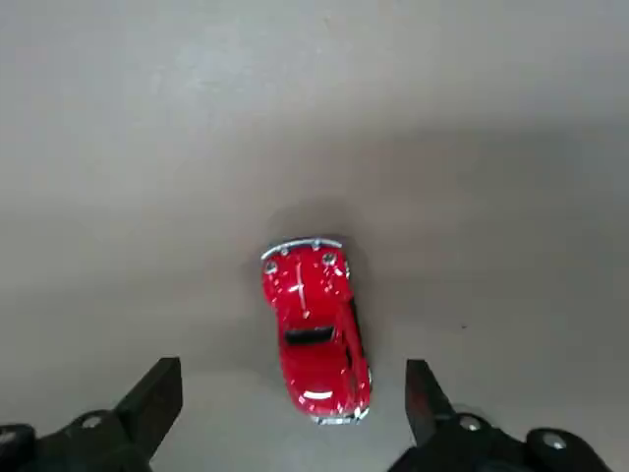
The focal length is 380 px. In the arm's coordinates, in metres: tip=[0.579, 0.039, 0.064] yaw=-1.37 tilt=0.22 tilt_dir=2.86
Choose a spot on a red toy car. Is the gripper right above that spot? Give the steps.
Red toy car: at (305, 270)
Where the gripper would land: (308, 317)
Error right in the image ≈ -0.001 m
Error up in the image ≈ 0.023 m
Image right, in the arm's axes = (cos(yaw), sin(yaw)) = (cos(-1.37), sin(-1.37)) = (0.199, -0.980)
Image up, in the arm's axes = (-sin(yaw), cos(yaw)) = (0.980, 0.199)
Move = error right × image right + error up × image up = -0.001 × (0.199, -0.980) + 0.023 × (0.980, 0.199) = (0.022, 0.006) m
Target = tip + move = (0.579, 0.039) + (0.022, 0.006) = (0.601, 0.045) m
Length of the move = √(0.022² + 0.006²) = 0.023 m
Lined up (within 0.02 m)? 0.023 ≥ 0.02, so no
